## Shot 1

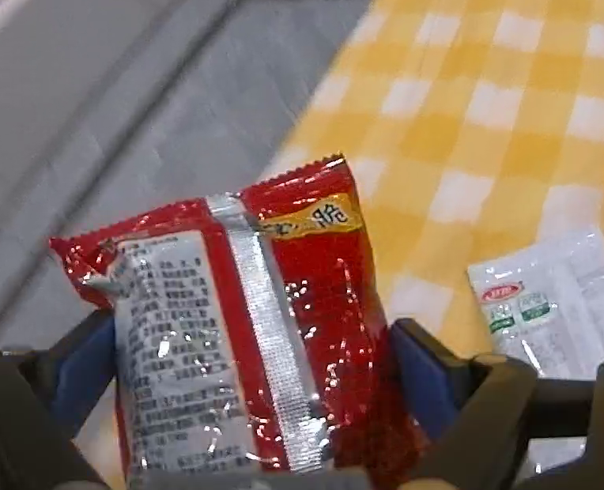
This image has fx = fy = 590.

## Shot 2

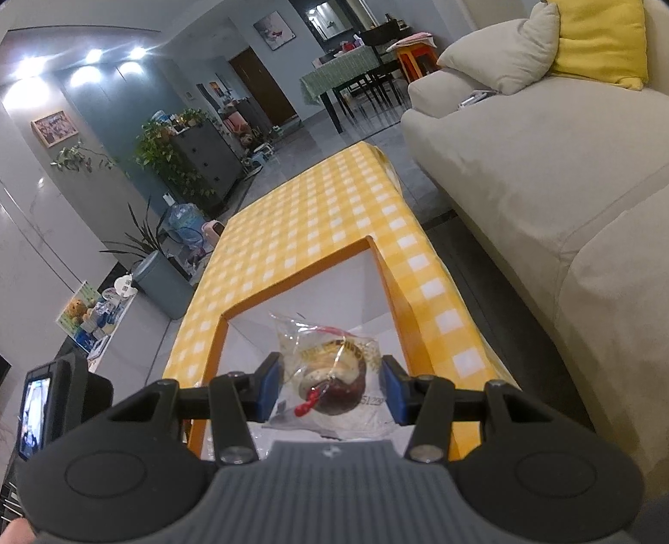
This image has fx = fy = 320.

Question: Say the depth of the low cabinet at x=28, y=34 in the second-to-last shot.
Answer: 1.106 meters.

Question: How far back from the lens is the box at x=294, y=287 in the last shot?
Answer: 0.369 meters.

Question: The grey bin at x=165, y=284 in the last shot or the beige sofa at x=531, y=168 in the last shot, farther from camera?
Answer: The grey bin.

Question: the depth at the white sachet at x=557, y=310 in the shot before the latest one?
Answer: 0.210 meters.

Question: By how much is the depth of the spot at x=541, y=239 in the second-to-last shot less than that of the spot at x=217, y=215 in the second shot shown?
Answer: 2.945 meters.

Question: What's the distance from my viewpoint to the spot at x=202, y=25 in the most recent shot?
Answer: 3.507 meters.

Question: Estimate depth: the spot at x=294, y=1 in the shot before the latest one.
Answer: 1.168 meters.

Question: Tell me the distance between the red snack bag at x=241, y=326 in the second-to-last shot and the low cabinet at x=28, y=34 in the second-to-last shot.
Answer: 1.229 meters.

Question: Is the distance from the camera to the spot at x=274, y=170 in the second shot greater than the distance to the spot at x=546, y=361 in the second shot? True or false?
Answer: True.

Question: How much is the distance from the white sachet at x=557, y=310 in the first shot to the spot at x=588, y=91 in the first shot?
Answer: 0.128 meters.

